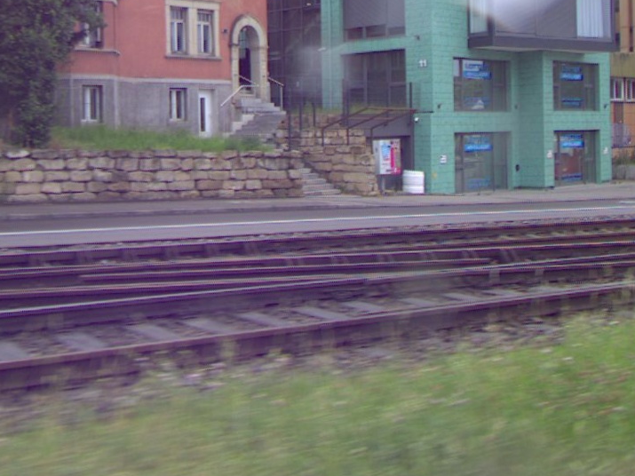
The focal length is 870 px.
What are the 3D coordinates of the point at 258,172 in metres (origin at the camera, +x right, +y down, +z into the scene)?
(-1.65, -1.74, 24.70)

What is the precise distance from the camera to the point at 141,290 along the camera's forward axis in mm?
7822

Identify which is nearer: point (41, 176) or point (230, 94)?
point (41, 176)

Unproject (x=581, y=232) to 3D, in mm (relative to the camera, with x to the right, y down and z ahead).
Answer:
(3846, -124, 14051)

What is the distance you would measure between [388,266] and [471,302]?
2451mm

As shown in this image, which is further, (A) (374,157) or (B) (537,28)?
(B) (537,28)

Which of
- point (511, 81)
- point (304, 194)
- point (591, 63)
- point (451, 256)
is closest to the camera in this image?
point (451, 256)

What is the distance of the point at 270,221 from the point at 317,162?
11977 millimetres

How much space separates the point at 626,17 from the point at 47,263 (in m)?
49.1

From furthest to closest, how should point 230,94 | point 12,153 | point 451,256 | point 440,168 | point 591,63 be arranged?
point 591,63 > point 440,168 > point 230,94 > point 12,153 > point 451,256

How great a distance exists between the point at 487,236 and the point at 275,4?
3582cm

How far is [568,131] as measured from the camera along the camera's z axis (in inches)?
1864

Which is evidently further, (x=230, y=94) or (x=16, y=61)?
(x=230, y=94)

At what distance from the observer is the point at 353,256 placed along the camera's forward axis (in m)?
10.5

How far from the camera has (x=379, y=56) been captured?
141 feet

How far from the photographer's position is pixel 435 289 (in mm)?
8993

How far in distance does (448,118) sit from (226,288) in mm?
29507

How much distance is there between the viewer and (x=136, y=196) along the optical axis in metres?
22.1

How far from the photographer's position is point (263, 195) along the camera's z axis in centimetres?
2345

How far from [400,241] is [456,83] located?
81.5 ft

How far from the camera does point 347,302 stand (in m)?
8.36

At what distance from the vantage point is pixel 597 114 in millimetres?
43607

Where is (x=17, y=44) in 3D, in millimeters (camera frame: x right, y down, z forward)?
(-7357, -4539, 20454)
